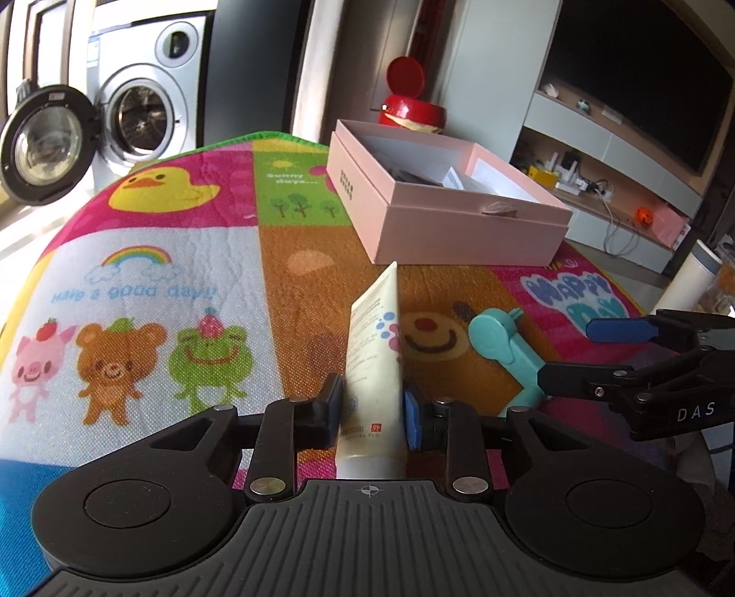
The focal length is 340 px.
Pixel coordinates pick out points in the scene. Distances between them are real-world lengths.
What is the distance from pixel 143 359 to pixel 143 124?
152.0 centimetres

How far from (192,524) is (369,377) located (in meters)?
0.10

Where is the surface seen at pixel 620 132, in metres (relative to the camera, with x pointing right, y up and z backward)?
(1.580, 1.064, -1.520)

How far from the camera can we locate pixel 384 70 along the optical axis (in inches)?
46.09

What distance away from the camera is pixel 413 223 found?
246mm

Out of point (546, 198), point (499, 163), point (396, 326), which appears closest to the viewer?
point (396, 326)

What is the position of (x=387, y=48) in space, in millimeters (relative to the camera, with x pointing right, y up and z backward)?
(79, 1026, -1115)

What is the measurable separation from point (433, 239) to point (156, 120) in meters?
1.47

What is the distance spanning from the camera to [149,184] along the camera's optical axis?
297 millimetres

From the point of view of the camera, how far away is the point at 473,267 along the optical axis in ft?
0.96

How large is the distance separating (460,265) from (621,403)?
0.19m

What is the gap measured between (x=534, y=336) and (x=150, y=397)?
9.93 inches

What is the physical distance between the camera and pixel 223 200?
0.983 ft

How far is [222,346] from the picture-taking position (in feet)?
0.58

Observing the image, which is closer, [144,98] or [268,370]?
[268,370]

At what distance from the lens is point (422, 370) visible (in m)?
0.19

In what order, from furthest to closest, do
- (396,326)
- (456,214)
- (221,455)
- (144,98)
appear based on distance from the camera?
(144,98) > (456,214) > (396,326) > (221,455)

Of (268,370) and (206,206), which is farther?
(206,206)

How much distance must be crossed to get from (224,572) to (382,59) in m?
1.50

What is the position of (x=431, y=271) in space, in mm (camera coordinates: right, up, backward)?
(50, 25, -274)

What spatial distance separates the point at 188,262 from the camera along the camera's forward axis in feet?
0.72

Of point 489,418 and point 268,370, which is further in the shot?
point 268,370

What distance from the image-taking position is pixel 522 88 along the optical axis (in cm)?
132.9
